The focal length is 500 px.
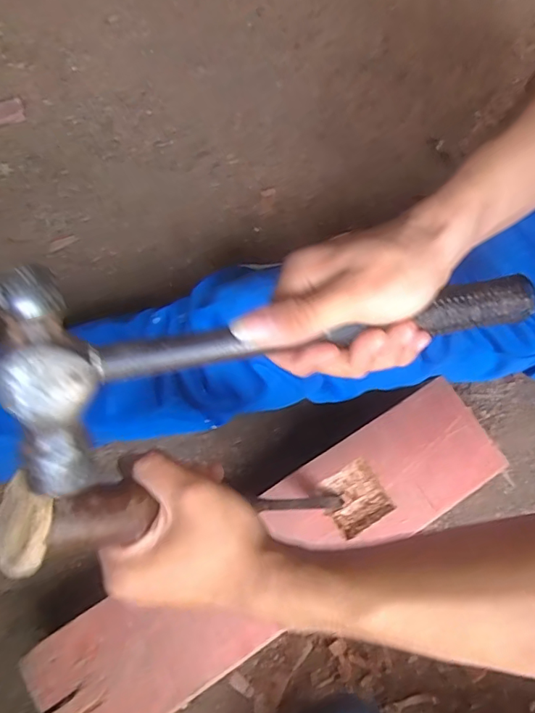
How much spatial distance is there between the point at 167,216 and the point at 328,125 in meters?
0.25

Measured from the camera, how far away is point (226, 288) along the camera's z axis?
434 millimetres

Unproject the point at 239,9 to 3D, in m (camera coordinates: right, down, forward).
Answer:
(-0.042, -0.541, 0.774)

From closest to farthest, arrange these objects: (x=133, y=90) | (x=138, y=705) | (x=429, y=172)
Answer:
(x=138, y=705), (x=429, y=172), (x=133, y=90)

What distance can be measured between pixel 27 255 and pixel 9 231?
0.138ft

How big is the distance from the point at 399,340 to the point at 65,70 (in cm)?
71.0

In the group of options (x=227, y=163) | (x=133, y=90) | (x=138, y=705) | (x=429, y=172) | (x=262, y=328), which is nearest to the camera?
(x=262, y=328)

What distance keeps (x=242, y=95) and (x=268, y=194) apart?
180mm

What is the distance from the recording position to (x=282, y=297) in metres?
0.26

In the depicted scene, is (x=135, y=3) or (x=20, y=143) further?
(x=135, y=3)

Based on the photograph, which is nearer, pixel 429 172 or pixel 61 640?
pixel 61 640

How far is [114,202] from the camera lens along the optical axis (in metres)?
0.65

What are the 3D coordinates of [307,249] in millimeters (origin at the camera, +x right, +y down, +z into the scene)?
(21, -56, 259)

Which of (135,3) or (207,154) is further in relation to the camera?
(135,3)

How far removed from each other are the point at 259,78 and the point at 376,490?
0.60m

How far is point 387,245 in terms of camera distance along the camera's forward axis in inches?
9.80

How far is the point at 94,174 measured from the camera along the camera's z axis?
2.195 feet

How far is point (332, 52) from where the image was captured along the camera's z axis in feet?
2.39

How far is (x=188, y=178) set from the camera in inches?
25.96

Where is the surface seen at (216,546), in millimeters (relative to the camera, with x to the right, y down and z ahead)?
(-27, 101, 275)

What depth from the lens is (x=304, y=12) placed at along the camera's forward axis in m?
0.77

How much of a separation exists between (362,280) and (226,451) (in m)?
0.31

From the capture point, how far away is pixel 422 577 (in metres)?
0.24
